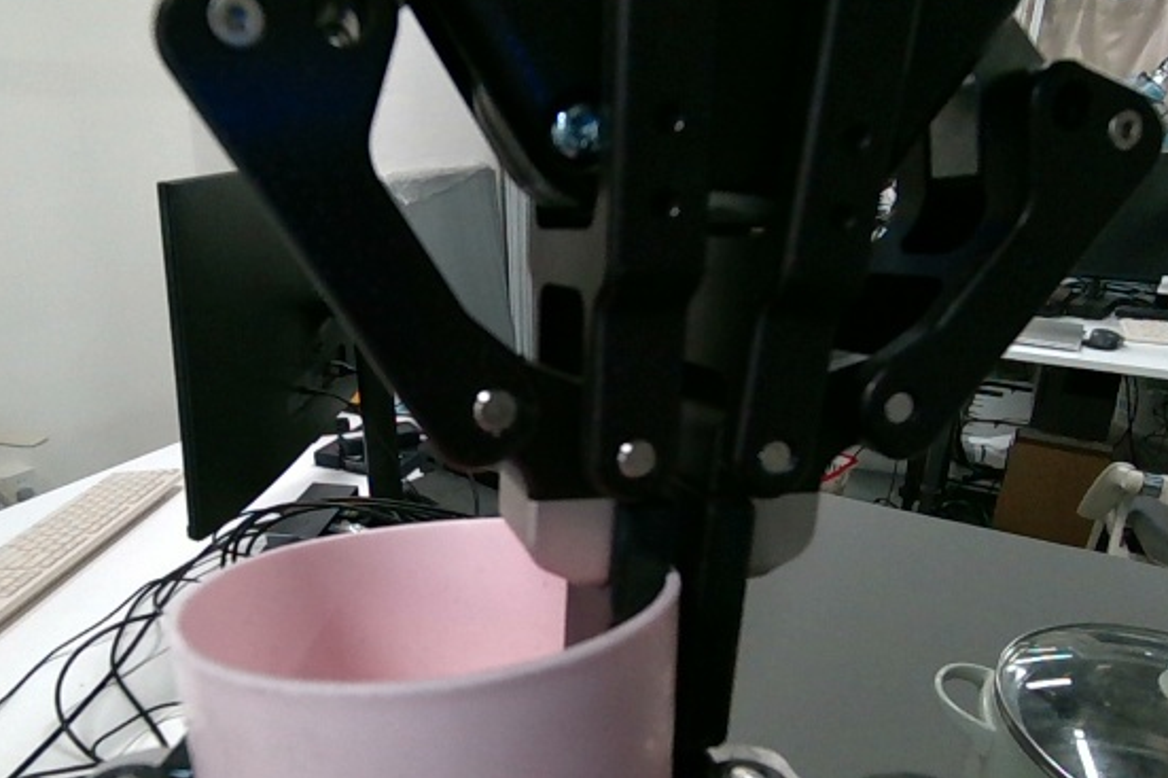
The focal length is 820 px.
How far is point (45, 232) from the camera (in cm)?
217.8
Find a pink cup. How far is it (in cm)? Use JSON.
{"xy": [433, 755], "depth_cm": 8.4}
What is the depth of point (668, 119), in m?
0.088
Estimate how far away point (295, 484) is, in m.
1.206
